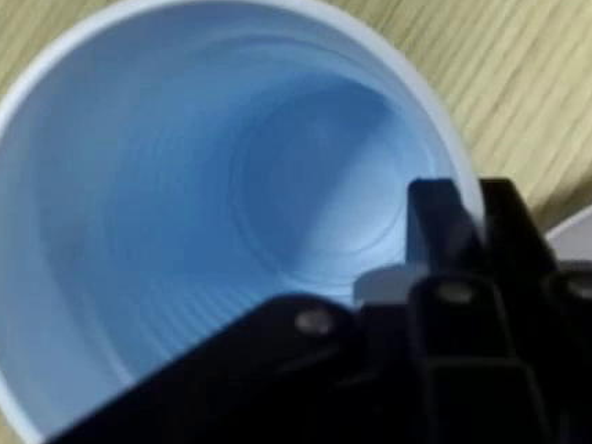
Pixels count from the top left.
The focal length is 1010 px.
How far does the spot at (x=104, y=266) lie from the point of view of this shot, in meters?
0.213 meters
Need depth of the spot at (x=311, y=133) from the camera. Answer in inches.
11.0 inches
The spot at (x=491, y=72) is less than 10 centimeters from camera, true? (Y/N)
N
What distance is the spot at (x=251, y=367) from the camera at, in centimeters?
11.3 centimeters
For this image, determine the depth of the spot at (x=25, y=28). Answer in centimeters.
31.2 centimeters
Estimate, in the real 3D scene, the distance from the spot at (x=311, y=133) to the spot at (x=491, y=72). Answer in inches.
2.8 inches
